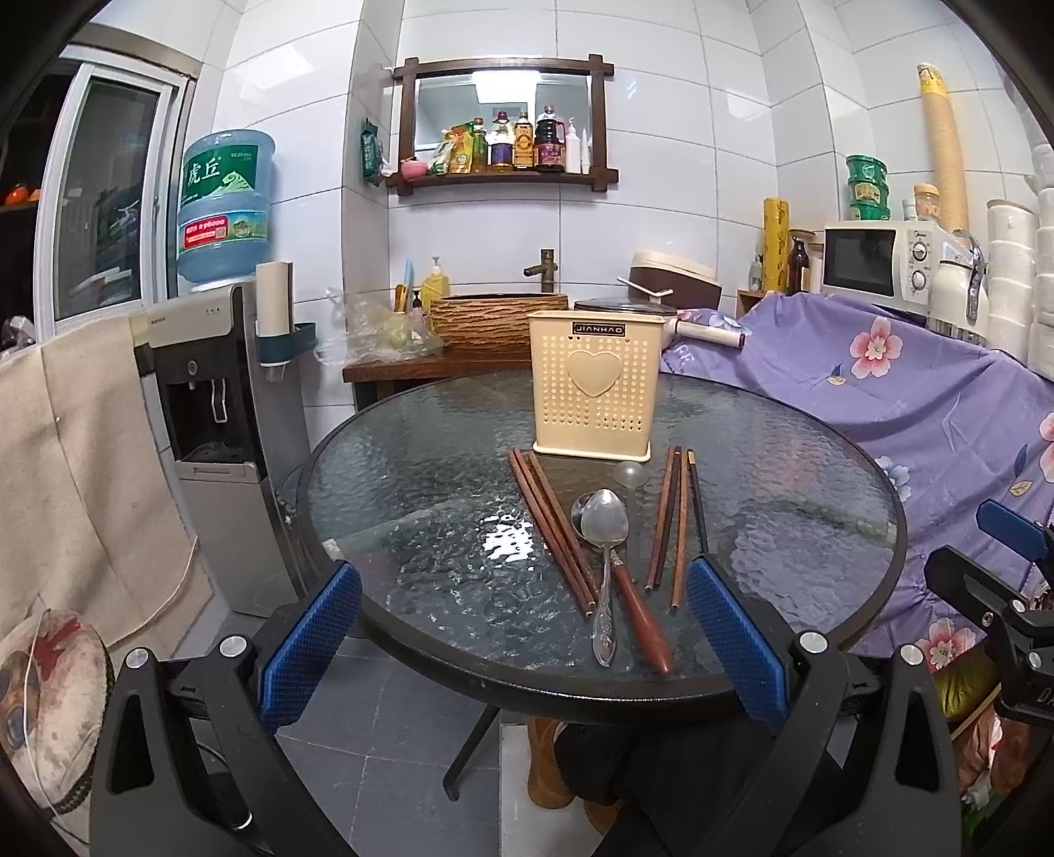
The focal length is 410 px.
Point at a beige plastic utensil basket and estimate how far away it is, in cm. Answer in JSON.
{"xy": [594, 364], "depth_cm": 40.4}
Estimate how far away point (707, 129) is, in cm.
106.3
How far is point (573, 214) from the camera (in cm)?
122.0
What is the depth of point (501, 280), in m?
1.305
